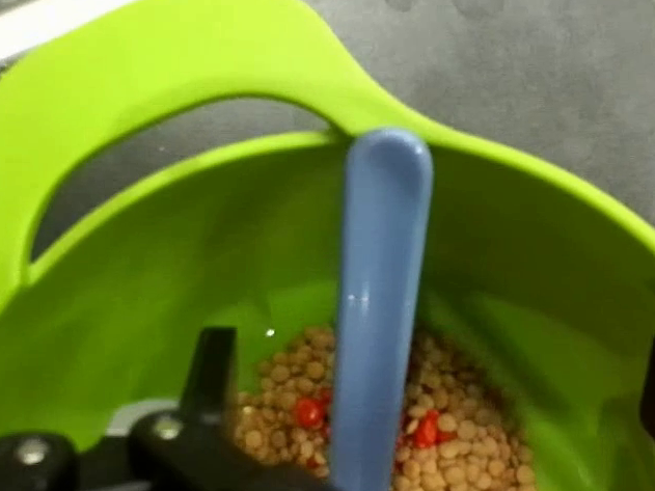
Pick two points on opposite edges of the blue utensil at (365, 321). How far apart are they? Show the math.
Real size ~ 1.7 cm
Edge pixels: (336, 319), (413, 326)
Size in the image = sqrt((413 - 336)**2 + (326 - 319)**2) = 77 px
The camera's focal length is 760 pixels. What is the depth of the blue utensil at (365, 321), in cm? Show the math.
Distance from the camera = focal length * real size / size in the image = 760 * 1.7 / 77 = 16.8 cm
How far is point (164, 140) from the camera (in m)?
0.245
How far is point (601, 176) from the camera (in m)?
0.238
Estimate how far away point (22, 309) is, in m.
0.163
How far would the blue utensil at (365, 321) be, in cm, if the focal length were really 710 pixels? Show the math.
Distance from the camera = focal length * real size / size in the image = 710 * 1.7 / 77 = 15.7 cm
